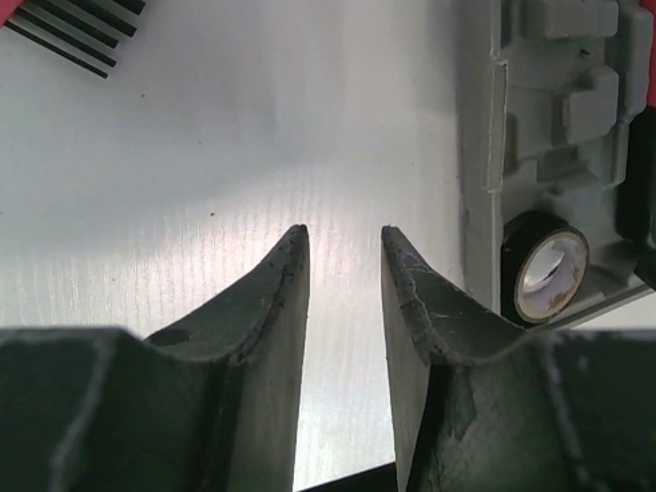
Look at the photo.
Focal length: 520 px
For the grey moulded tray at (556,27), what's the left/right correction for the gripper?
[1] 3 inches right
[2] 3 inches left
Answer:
[1]
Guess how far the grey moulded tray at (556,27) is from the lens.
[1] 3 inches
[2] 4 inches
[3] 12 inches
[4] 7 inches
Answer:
[4]
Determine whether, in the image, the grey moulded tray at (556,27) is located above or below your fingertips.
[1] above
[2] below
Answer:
[1]
